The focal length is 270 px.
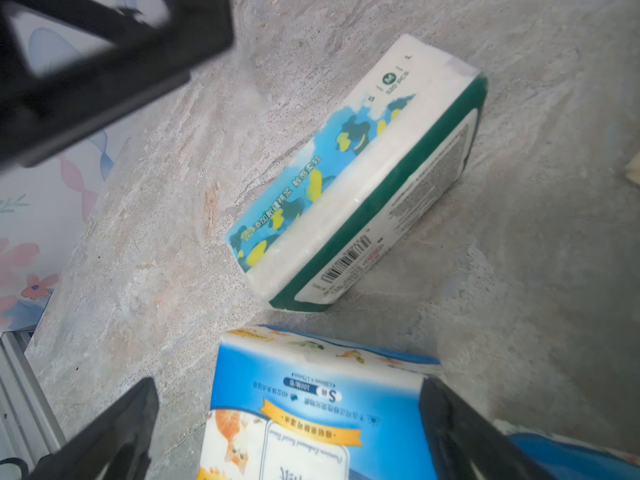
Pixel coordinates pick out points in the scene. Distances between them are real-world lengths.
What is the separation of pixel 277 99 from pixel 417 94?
0.185 m

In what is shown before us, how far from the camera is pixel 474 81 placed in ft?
0.437

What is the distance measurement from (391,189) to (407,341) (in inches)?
4.24

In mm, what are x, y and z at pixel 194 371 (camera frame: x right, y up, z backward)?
(-121, -117, -247)

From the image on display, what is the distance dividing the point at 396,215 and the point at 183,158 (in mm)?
267

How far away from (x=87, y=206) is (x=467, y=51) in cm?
53.5

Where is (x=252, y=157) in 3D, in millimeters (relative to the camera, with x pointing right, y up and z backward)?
(-73, 81, -278)

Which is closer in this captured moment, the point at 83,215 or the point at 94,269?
the point at 94,269

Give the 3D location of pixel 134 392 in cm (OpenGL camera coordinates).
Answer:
(-5.8, -4.4, -7.8)

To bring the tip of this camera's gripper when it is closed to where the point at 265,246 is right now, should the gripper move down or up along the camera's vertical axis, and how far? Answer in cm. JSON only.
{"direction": "up", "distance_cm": 4.7}

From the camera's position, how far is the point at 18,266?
0.351 meters

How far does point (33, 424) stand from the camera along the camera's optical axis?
0.302m

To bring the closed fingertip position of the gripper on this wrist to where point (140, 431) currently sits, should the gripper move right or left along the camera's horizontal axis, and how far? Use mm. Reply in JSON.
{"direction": "left", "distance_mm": 47}

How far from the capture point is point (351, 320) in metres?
0.213

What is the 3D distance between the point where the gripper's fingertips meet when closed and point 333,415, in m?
0.052

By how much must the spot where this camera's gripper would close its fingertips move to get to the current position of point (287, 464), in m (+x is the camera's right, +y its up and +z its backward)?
(-0.008, -0.055, -0.039)

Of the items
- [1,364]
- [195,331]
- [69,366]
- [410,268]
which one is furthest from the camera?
[1,364]

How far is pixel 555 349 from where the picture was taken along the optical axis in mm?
175

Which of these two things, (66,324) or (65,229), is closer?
(66,324)

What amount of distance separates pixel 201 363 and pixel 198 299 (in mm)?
57

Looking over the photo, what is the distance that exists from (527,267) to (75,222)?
569 mm

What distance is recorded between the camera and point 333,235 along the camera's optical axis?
0.474 ft

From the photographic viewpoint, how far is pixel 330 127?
0.154m

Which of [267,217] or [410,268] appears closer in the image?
[267,217]

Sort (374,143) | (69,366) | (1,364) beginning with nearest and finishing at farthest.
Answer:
(374,143) → (69,366) → (1,364)

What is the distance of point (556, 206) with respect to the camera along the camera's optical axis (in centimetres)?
19.0

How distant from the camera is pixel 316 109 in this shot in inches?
10.40
